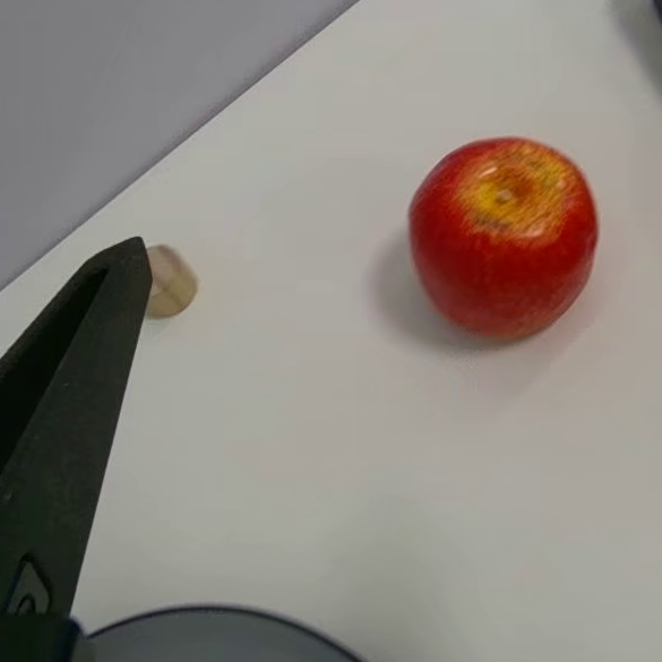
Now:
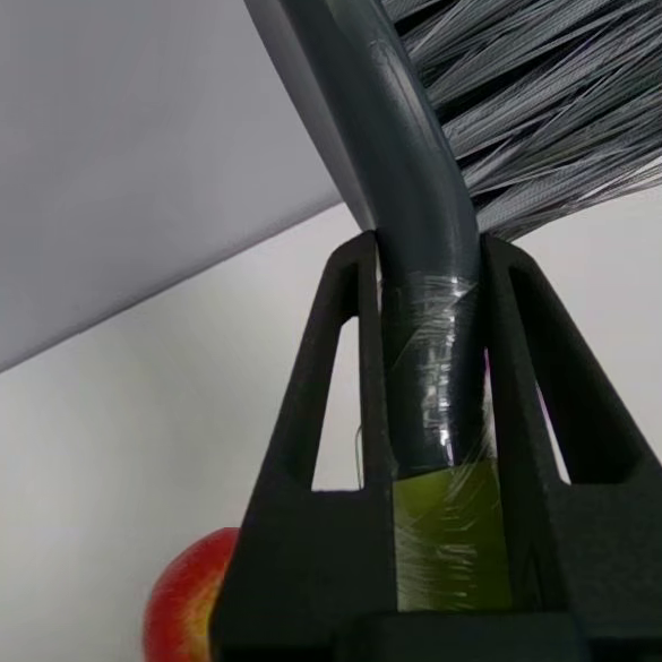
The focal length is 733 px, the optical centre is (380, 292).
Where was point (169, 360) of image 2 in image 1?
[313, 107]
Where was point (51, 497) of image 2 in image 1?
[247, 236]
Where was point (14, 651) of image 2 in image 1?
[265, 352]
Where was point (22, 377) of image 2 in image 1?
[176, 160]
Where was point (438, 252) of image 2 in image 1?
moved
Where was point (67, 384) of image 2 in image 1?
[222, 152]
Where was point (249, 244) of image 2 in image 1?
[351, 0]
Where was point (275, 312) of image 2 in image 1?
[400, 43]
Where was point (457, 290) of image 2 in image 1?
moved
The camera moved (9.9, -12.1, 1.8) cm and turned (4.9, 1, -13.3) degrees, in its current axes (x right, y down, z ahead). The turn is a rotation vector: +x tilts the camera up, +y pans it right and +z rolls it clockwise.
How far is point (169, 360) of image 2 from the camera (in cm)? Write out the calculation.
In image 1: (313, 107)
Lens distortion: small
Corrected for the turn = (313, 107) rotated by (-4.9, -1, 13.3) degrees = (338, 160)
Parallax in y = 160 − 360 = -200 px
Pixels from centre = 160 − 292 = -132 px
Depth = (focal length × move down − pixels from centre × move ahead) / parallax = (733 × (-12.1) − (-132) × 1.8) / (-200) = (-8869.3 − (-237.6)) / (-200) = -8631.7 / (-200) = 43.2 cm
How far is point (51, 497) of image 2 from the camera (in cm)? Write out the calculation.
In image 1: (247, 236)
Lens distortion: small
Corrected for the turn = (247, 236) rotated by (-4.9, -1, 13.3) degrees = (244, 268)
Parallax in y = 268 − 497 = -229 px
Pixels from centre = 268 − 292 = -24 px
Depth = (focal length × move down − pixels from centre × move ahead) / parallax = (733 × (-12.1) − (-24) × 1.8) / (-229) = (-8869.3 − (-43.2)) / (-229) = -8826.1 / (-229) = 38.5 cm
